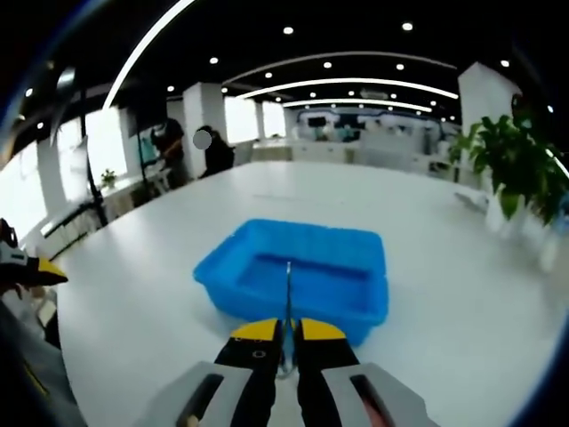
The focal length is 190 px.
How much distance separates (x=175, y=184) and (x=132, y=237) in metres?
2.224

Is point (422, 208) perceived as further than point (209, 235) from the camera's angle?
Yes

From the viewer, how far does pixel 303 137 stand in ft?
16.434

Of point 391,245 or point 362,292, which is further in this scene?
point 391,245

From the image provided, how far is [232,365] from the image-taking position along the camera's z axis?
0.054 metres

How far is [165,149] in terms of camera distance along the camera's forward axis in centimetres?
182.8

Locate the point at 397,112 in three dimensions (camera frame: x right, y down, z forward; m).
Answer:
(3.047, -3.149, 3.828)

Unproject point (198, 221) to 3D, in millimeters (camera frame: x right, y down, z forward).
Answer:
(-201, -13, 394)

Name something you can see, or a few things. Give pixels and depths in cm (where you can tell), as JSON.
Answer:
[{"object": "tweezers", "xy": [288, 301]}, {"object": "container", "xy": [299, 277], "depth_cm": 22.2}]

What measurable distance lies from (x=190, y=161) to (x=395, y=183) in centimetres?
417.7

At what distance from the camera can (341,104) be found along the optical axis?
4.353m

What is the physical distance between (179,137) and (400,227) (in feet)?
8.394

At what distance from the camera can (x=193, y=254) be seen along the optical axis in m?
0.278

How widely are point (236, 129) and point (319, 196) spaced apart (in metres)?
4.946

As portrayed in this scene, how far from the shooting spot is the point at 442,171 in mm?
2596

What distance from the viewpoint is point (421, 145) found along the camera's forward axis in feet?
7.314

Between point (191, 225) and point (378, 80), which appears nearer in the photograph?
point (191, 225)

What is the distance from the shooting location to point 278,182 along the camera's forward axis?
625mm
